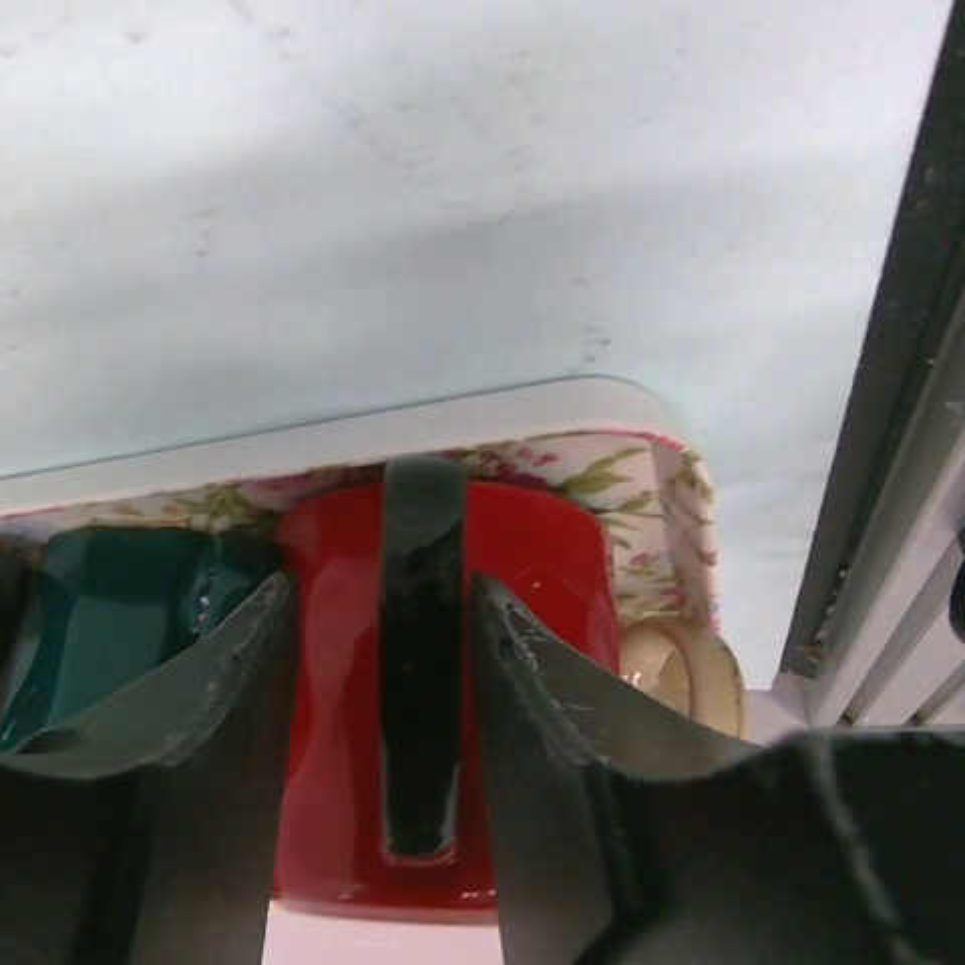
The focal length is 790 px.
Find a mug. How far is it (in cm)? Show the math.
Pixel: (382, 839)
Opposite edges: (445, 917), (448, 461)
Size in pixels = √((448 - 445)² + (917 - 461)²) = 456 px
True size ≈ 8.0 cm
Depth = focal length · true size / size in pixels = 790 · 8.0 / 456 = 13.9 cm
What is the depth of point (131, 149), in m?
0.111
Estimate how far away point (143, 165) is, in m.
0.113
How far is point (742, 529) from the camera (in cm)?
20.4
